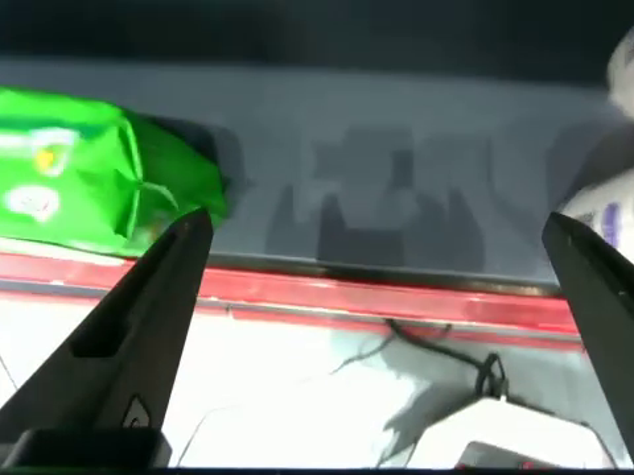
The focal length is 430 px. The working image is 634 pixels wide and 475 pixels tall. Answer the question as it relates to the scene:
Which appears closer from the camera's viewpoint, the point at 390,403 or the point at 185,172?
the point at 185,172

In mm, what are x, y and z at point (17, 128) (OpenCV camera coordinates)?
(-129, -47, 200)

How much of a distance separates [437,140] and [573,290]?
189 millimetres

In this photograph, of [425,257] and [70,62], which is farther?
[70,62]

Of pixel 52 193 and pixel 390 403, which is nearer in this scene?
pixel 52 193

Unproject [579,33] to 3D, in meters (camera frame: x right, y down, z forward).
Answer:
(0.179, -0.139, 0.285)

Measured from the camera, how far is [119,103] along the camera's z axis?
0.31m

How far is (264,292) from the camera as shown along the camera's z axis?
0.28m

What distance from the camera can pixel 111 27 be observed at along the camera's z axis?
1.062 ft

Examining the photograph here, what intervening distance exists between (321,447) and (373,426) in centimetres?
3.7

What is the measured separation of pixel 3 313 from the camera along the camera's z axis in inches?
12.53

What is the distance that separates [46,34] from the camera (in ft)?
1.08

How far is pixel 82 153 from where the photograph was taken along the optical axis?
190 millimetres

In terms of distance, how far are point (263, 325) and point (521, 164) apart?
199 millimetres

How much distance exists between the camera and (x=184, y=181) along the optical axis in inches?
9.16

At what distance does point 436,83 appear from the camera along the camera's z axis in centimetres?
28.9

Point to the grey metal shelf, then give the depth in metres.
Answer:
(362, 145), 0.285 metres

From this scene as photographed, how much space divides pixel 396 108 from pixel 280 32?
9.9cm
